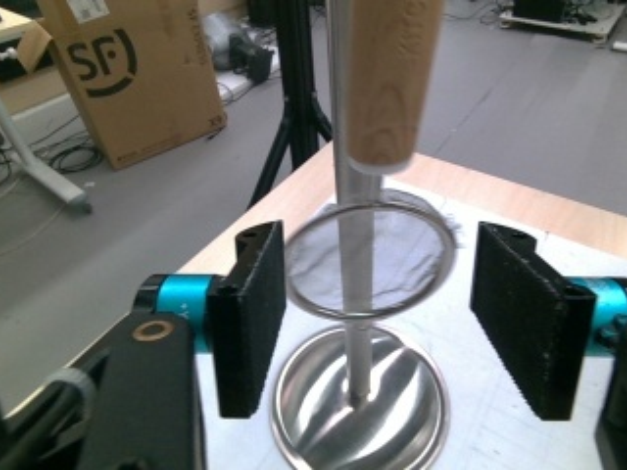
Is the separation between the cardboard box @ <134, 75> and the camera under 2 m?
Yes.
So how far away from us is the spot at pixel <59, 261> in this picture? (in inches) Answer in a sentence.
Looking through the camera, the spot at pixel <59, 261> is about 53.6 in away.
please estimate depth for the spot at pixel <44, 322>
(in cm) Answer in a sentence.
In this image, the depth of the spot at pixel <44, 322> is roughly 119.3 cm.
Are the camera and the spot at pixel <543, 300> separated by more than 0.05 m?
Yes.
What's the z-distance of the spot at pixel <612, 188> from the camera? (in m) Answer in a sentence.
The distance between the lens and the spot at pixel <612, 188> is 1.512 m.
